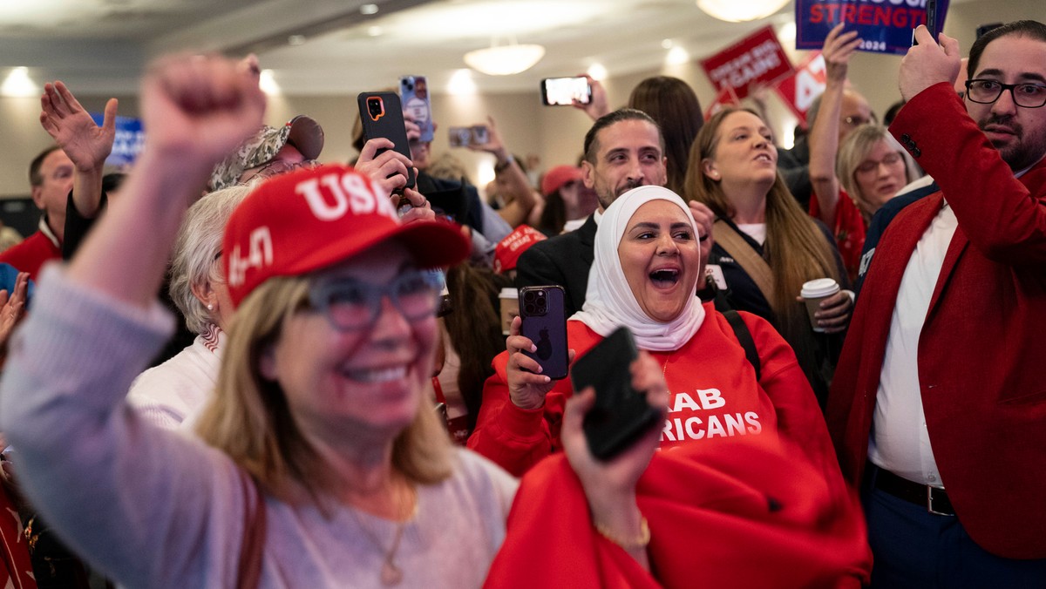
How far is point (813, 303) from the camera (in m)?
2.81
